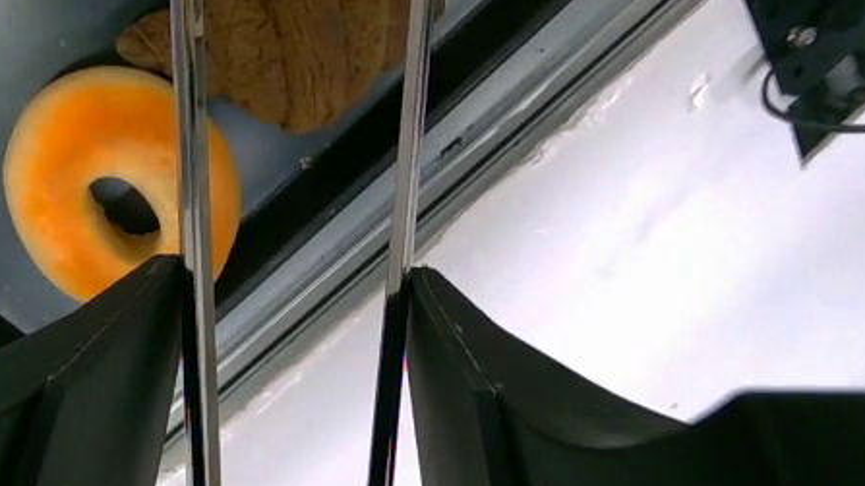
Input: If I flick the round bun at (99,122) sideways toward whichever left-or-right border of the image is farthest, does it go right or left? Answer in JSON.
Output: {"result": "right"}
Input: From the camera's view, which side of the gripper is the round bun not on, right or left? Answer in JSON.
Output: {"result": "right"}
